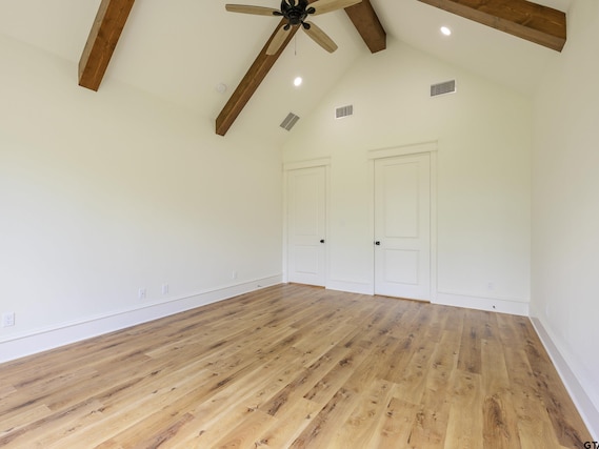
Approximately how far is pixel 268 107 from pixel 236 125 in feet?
2.20

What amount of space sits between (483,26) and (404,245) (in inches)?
117

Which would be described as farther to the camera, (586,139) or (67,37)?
(67,37)

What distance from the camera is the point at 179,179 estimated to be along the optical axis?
13.7 feet

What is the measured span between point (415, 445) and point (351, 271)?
3719mm

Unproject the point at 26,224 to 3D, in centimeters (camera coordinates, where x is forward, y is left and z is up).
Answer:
(273, 261, 0)

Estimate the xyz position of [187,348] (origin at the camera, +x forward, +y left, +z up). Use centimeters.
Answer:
(296, 113, -125)

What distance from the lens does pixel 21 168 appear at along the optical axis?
2.70 m

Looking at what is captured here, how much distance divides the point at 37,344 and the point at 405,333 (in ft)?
12.5

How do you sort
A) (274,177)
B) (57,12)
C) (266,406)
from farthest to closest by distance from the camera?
(274,177) > (57,12) > (266,406)

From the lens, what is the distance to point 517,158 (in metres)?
4.16

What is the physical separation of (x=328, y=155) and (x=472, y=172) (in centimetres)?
236

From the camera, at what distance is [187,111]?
4300 mm

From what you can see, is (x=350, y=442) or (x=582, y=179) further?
(x=582, y=179)

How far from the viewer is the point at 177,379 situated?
2.39m

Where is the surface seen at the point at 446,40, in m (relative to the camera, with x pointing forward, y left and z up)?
(4.01, -1.92, 2.42)

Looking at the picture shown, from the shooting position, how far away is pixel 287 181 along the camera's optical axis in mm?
6179

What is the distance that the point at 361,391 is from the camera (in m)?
2.26

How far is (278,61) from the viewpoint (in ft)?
15.1

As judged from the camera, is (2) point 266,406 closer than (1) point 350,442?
No

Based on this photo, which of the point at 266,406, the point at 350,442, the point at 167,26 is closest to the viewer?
the point at 350,442

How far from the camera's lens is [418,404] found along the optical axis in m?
2.11

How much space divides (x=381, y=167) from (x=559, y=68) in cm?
255
